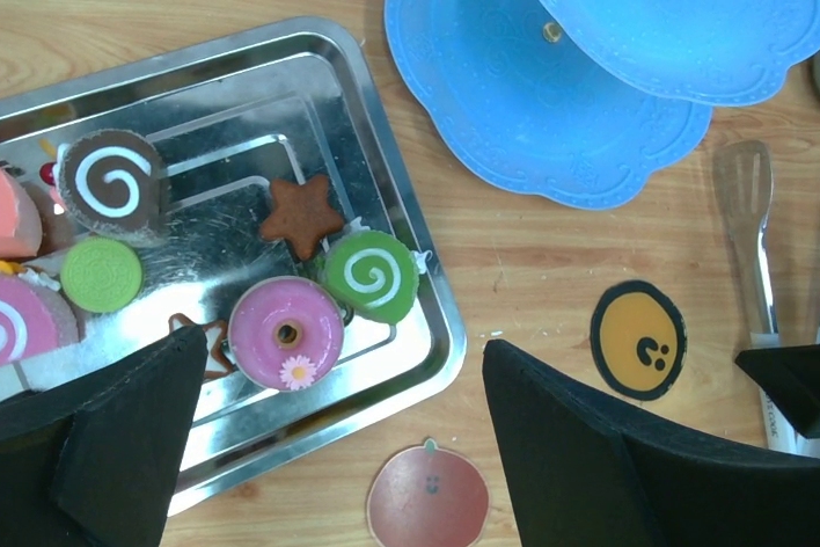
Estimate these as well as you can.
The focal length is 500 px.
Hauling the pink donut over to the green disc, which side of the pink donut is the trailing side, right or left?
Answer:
right
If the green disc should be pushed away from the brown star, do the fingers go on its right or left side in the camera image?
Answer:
right
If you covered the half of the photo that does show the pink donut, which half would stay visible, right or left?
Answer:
right
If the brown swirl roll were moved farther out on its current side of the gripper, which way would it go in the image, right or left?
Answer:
left
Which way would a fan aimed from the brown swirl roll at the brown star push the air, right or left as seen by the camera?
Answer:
right
